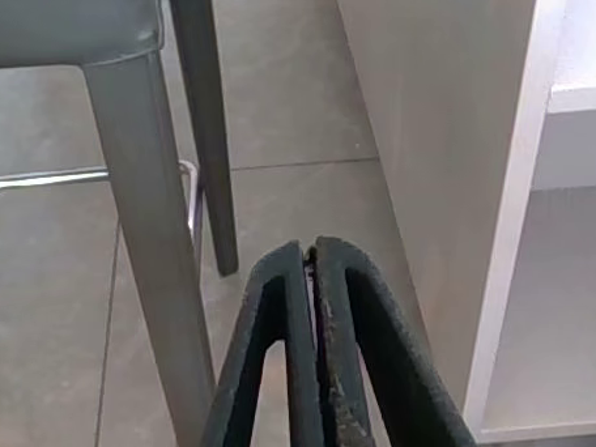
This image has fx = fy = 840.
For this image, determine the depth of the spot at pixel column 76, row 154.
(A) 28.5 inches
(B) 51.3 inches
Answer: (B)
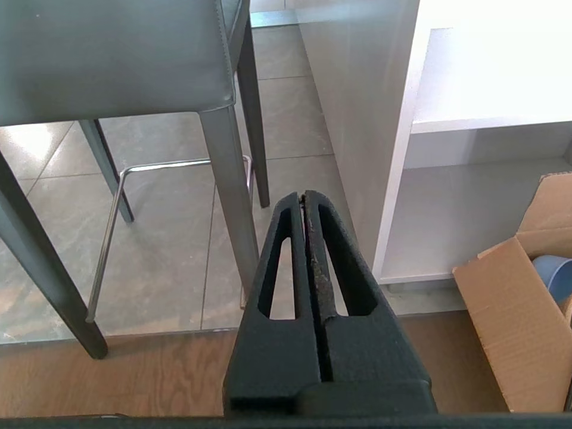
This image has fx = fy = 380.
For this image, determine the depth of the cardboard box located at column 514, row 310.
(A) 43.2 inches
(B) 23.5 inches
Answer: (B)
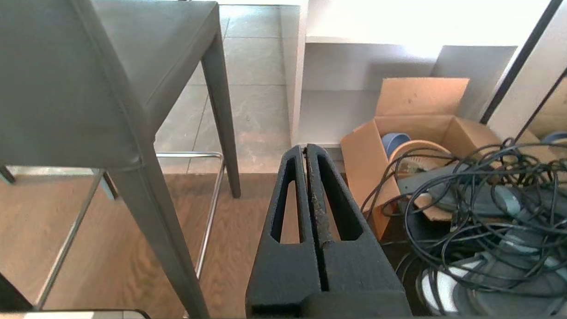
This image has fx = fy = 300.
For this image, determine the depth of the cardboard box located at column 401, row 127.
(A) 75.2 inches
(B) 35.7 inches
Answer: (B)
